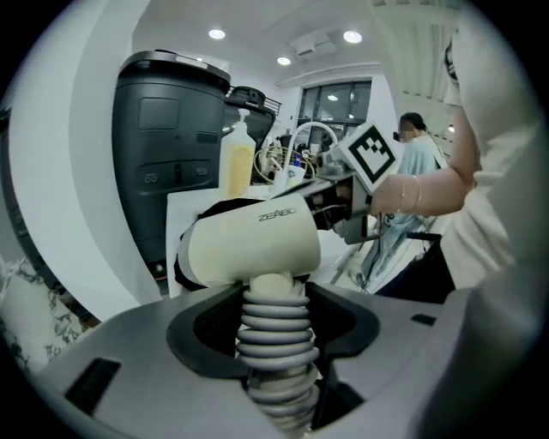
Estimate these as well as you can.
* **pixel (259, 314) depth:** 7.1 centimetres.
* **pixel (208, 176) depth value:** 58.9 centimetres.
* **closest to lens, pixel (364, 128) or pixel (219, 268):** Pixel (219, 268).
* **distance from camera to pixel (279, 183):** 57.5 centimetres.
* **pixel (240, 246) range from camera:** 8.3 centimetres.
